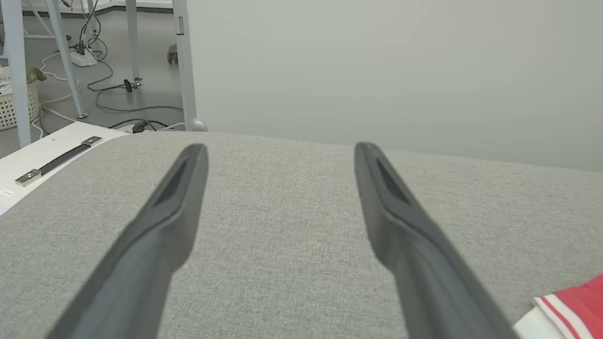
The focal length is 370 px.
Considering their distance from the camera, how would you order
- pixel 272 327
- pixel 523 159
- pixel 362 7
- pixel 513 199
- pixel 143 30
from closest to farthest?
pixel 272 327 → pixel 513 199 → pixel 362 7 → pixel 523 159 → pixel 143 30

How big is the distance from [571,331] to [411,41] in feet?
1.511

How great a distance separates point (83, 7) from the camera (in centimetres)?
241.5

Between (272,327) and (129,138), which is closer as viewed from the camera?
(272,327)

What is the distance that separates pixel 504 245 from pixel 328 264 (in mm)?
144

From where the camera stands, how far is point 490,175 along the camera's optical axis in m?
0.424

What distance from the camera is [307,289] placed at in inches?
10.66

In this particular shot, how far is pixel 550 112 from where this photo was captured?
24.40 inches

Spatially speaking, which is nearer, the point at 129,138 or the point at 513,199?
the point at 513,199

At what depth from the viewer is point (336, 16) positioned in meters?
0.590

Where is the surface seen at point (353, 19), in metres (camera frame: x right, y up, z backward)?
(0.085, 0.243, -0.589)

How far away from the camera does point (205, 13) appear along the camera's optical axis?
623 millimetres

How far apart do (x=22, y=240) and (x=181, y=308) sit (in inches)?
6.68

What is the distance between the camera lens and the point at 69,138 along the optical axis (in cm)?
79.9

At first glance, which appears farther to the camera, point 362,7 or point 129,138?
point 362,7

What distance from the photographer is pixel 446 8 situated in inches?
22.03

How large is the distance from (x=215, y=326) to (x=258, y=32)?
1.684 feet

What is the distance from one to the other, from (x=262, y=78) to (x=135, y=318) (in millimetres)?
644

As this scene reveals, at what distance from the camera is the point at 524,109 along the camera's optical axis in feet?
2.047

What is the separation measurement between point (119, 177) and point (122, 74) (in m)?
1.511

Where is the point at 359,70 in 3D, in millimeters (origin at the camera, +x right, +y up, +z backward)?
(99, 171, -634)

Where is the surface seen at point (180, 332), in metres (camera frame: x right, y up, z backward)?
(-0.076, -0.103, -0.238)

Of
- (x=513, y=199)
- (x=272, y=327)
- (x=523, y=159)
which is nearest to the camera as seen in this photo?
(x=272, y=327)
